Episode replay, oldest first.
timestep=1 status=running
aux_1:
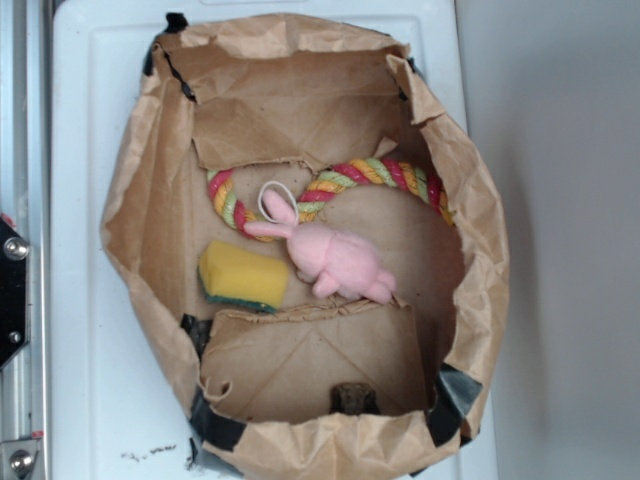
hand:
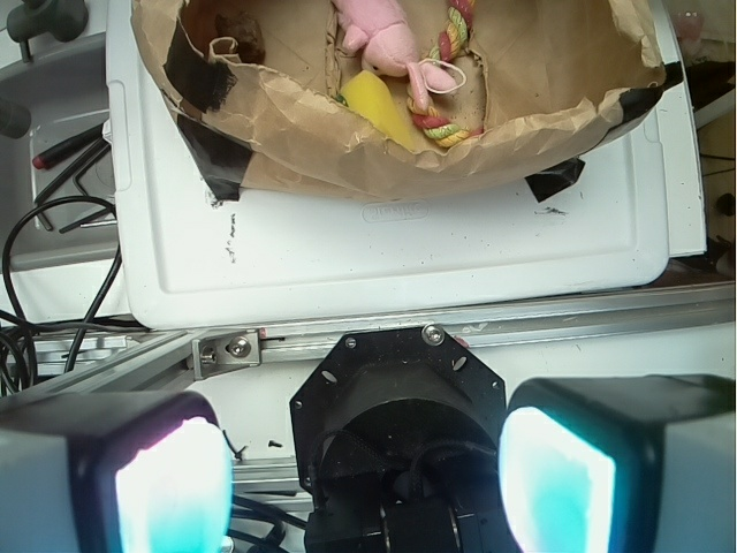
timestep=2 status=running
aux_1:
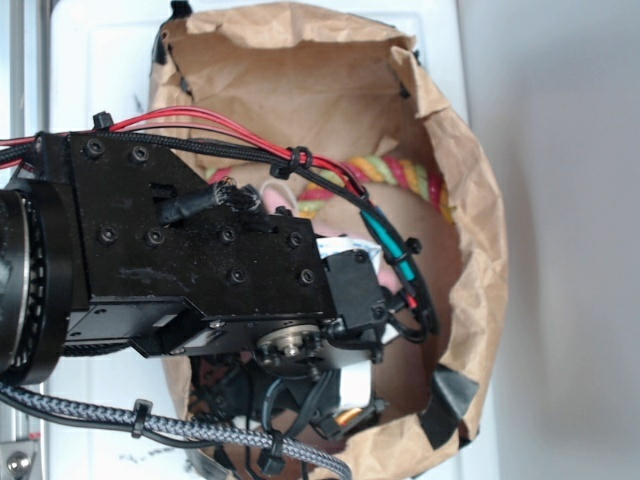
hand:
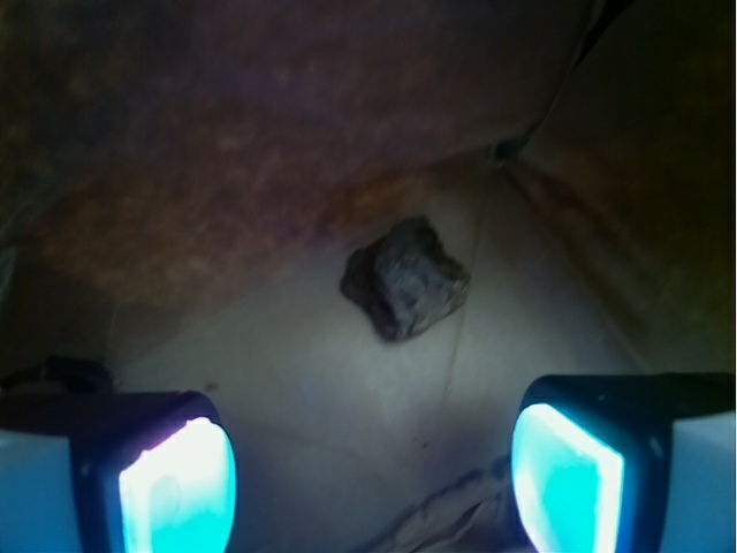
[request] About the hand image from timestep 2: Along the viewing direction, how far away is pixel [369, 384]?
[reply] That's 13.0 cm.
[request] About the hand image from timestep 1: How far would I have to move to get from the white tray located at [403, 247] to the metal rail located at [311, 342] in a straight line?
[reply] Estimated: 10.5 cm.
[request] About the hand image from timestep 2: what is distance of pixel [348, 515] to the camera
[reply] Around 11.8 cm.
